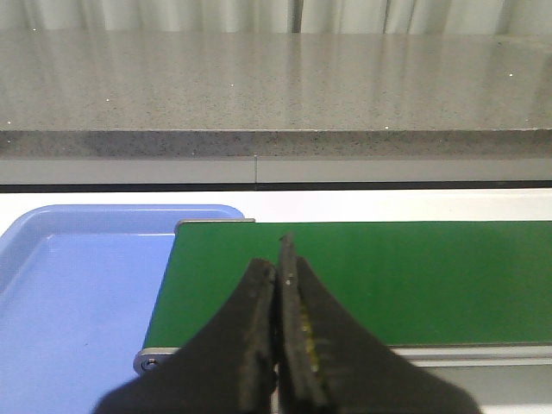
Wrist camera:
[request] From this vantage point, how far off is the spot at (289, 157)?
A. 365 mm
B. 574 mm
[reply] B
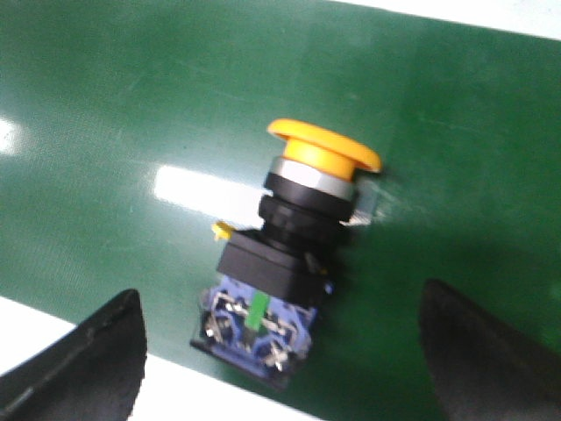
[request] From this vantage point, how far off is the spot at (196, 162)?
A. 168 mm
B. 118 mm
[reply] A
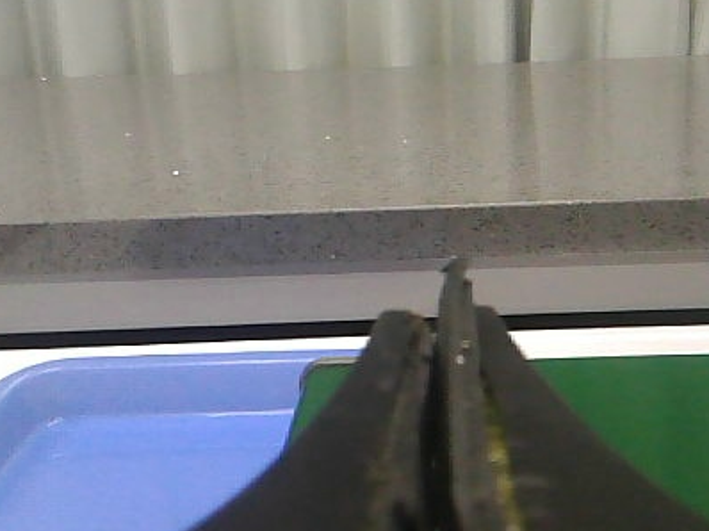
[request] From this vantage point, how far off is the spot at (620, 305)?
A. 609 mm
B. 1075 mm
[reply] A
